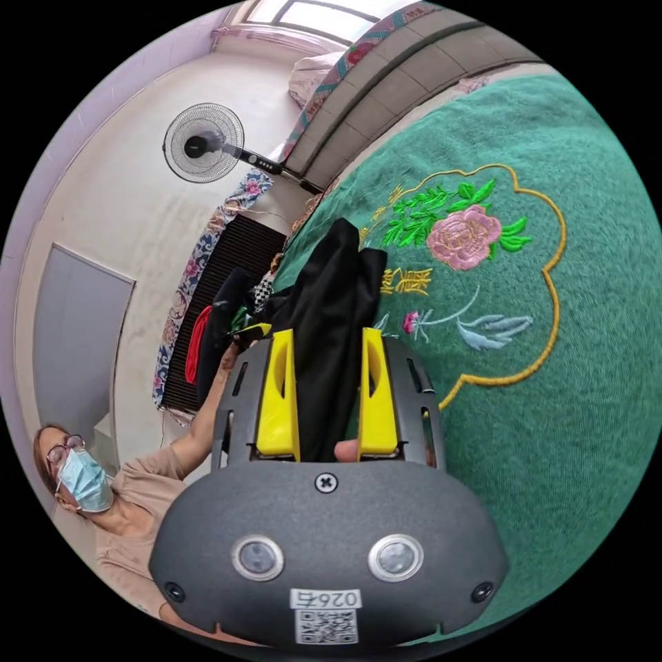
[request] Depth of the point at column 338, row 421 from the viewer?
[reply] around 186 mm
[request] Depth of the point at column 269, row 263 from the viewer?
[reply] around 1347 mm
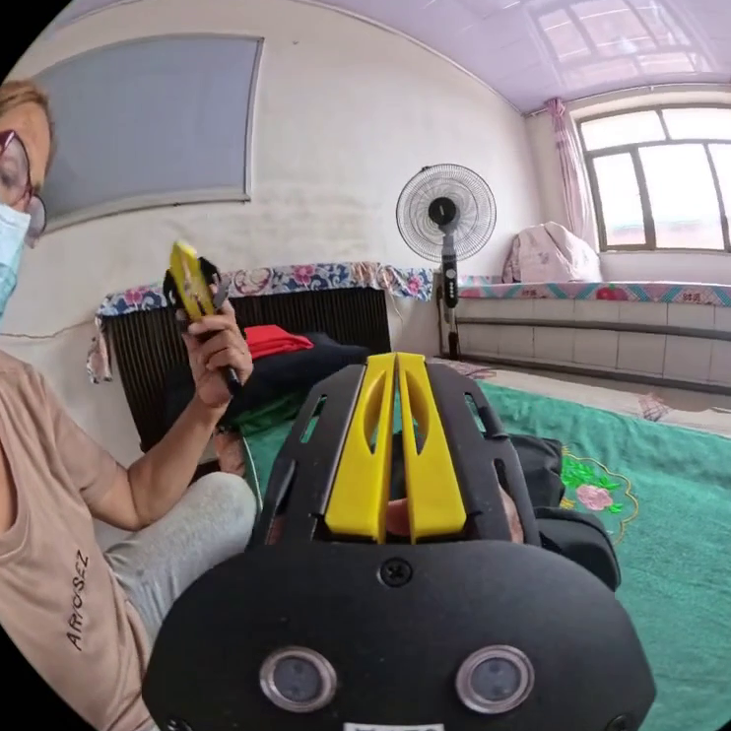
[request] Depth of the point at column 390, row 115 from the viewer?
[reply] around 1695 mm
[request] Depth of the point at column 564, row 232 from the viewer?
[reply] around 2104 mm
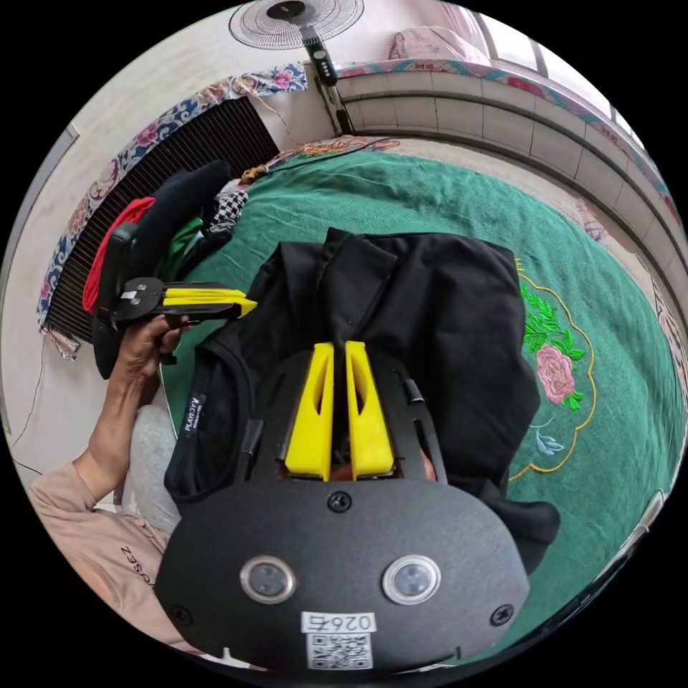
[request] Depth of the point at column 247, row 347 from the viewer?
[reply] around 290 mm
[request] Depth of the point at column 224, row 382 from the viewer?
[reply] around 276 mm
